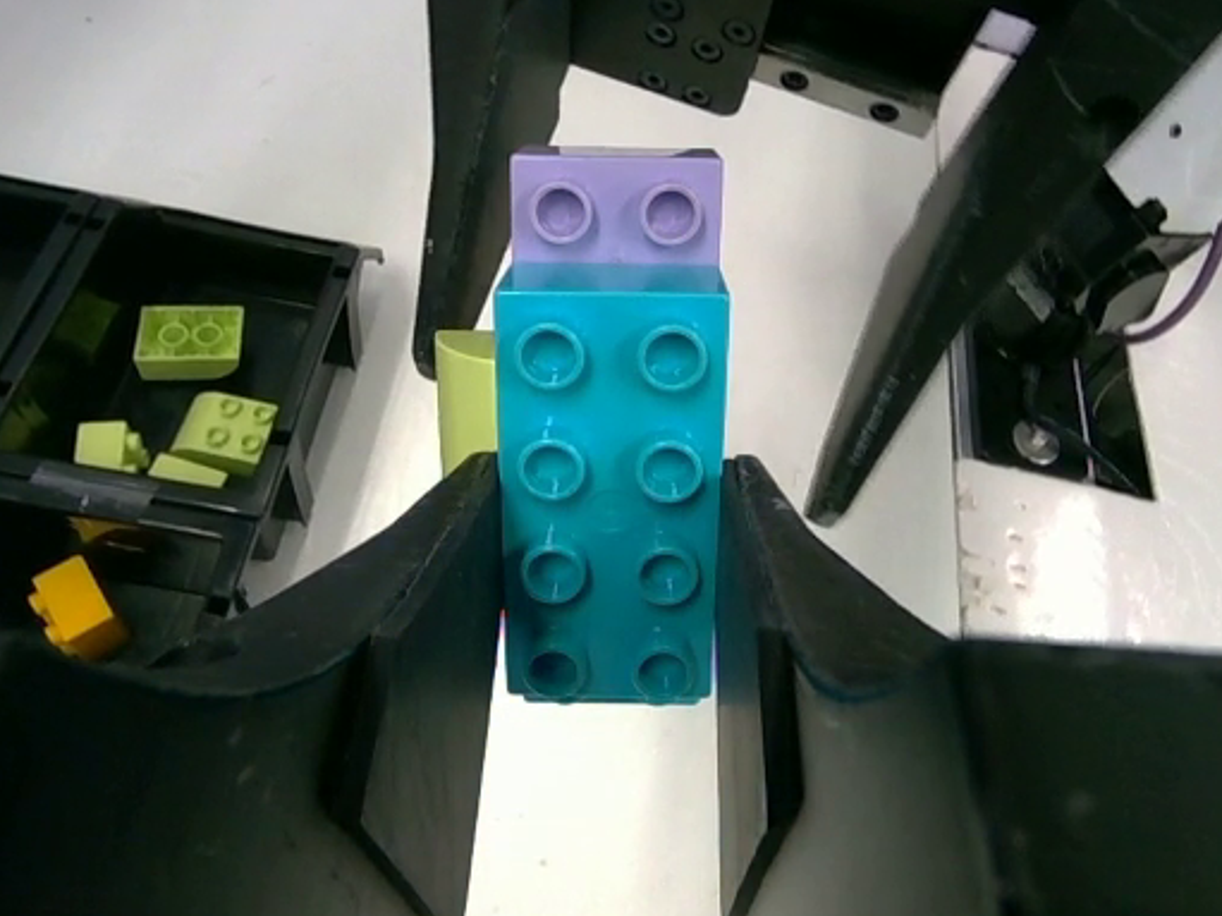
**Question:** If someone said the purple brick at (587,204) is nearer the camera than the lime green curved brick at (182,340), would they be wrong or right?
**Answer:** Right.

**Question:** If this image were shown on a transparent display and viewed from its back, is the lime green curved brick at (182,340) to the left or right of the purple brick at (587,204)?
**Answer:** Right.

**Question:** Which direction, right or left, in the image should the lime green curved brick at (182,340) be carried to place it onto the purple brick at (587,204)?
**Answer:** Right.

